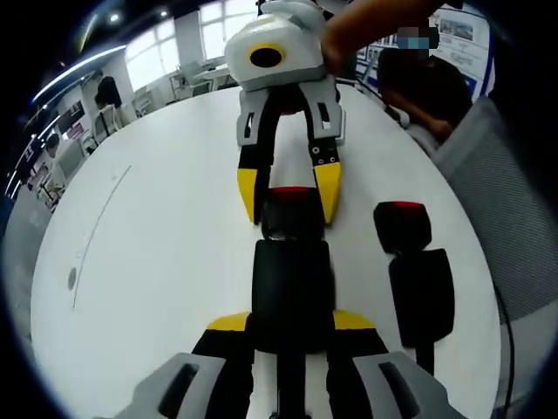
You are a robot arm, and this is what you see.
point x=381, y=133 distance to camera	270 millimeters.
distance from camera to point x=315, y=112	133 millimeters.
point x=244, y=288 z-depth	133 millimeters.
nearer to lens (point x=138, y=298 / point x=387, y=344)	Point x=387, y=344.
